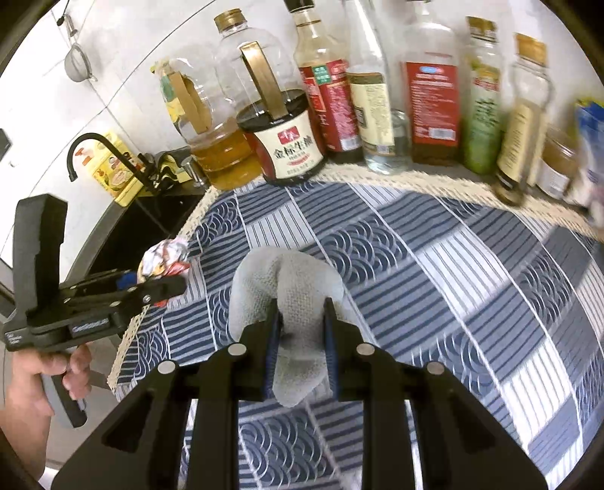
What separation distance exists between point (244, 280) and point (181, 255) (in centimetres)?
9.3

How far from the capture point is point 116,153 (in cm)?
44.3

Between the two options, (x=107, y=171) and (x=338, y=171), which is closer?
(x=338, y=171)

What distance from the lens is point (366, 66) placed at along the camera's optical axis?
0.167 meters

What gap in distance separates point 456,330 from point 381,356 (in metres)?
0.129

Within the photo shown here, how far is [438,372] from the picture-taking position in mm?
62

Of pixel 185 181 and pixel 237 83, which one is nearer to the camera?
pixel 237 83

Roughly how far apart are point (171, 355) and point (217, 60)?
37.3 cm

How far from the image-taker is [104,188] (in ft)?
1.720

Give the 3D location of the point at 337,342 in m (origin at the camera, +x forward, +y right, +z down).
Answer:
(0.085, 0.015, 0.036)

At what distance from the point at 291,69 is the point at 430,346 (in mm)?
362

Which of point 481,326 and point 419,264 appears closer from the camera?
point 481,326

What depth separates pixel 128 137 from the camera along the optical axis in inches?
20.94

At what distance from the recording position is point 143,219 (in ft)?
2.022

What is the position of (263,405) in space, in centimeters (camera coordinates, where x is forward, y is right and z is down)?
(17.0, -3.2, 13.7)

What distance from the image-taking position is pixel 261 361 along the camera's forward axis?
7.4 centimetres

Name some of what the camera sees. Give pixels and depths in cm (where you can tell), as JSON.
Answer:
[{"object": "white tiled wall", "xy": [125, 56]}, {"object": "blue-and-white patterned tablecloth", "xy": [434, 271], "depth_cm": 18.6}, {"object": "black faucet", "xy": [118, 152], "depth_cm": 44.6}]

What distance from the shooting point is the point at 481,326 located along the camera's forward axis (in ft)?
0.467
